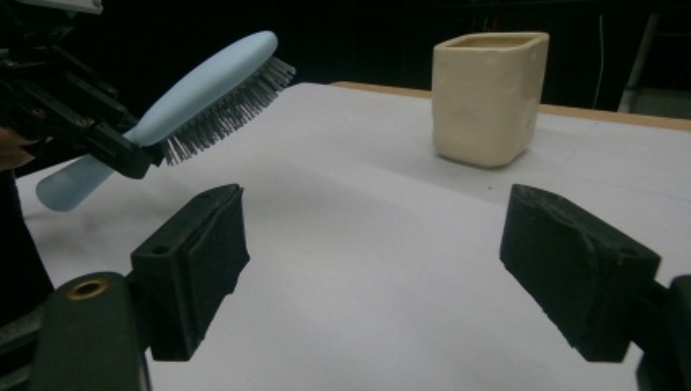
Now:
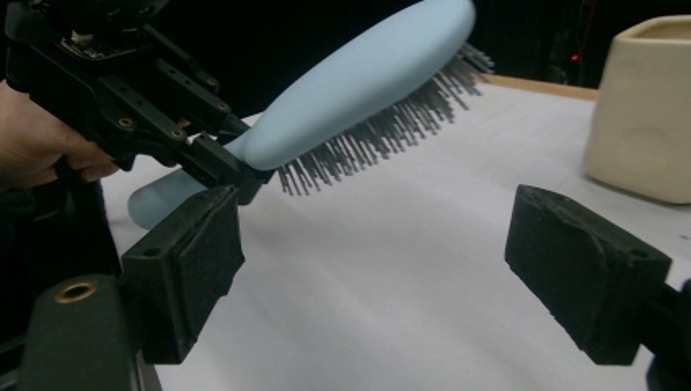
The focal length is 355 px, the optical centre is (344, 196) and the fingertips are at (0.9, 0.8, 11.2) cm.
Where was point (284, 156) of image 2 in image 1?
[159, 134]
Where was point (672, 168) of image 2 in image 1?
[482, 140]
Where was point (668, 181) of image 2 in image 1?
[482, 150]
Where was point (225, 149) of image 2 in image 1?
[123, 136]
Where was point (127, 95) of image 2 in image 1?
[39, 94]
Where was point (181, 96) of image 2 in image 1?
[86, 99]
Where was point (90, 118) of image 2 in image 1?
[7, 108]
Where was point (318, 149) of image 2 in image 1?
[186, 128]
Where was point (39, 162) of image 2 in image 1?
out of view
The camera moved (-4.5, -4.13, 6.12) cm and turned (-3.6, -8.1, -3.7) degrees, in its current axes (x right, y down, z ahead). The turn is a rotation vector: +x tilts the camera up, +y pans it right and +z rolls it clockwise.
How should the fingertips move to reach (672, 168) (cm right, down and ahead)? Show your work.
In image 1: (482, 140)
Lens distortion: small
Without the rotation = (482, 140) rotated by (3.6, 8.1, 3.7) degrees = (550, 124)
Parallax in x = 550 - 672 = -122 px
Pixels from centre = 550 - 344 = 206 px
Depth = (focal length · move right - pixels from centre · move ahead) / parallax = (355 · (-4.5) - 206 · 6.12) / (-122) = (-1597.5 - 1260.72) / (-122) = -2858.22 / (-122) = 23.4 cm
Right of the camera ≈ 21.9 cm
Down from the camera ≈ -1.9 cm
Offset = (right, down, depth) - fingertips = (21.9, -1.9, 23.4) - (0.9, 0.8, 11.2) = (21.0, -2.7, 12.2) cm
Is that point where the fingertips would close? no
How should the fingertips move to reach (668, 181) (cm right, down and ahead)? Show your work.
In image 1: (482, 150)
Lens distortion: small
Without the rotation = (482, 150) rotated by (3.6, 8.1, 3.7) degrees = (549, 134)
Parallax in x = 549 - 668 = -119 px
Pixels from centre = 549 - 344 = 205 px
Depth = (focal length · move right - pixels from centre · move ahead) / parallax = (355 · (-4.5) - 205 · 6.12) / (-119) = (-1597.5 - 1254.6) / (-119) = -2852.1 / (-119) = 24.0 cm
Right of the camera ≈ 22.2 cm
Down from the camera ≈ -1.0 cm
Offset = (right, down, depth) - fingertips = (22.2, -1.0, 24.0) - (0.9, 0.8, 11.2) = (21.3, -1.8, 12.8) cm
Is that point where the fingertips would close? no
